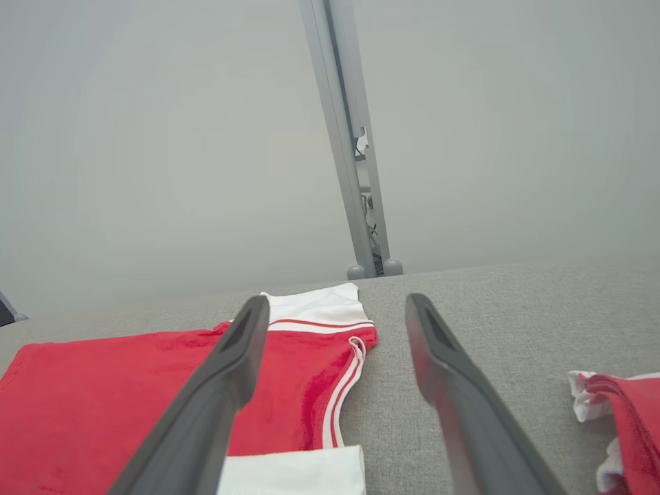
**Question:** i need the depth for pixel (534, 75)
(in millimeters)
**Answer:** 521 mm

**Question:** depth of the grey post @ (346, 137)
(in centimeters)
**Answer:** 60.9 cm

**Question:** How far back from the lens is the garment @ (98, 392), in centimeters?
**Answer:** 30.0 cm

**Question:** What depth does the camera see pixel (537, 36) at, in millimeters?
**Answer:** 500 mm

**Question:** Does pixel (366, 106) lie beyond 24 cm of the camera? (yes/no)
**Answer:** yes

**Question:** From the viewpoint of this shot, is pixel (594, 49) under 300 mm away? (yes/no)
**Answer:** no

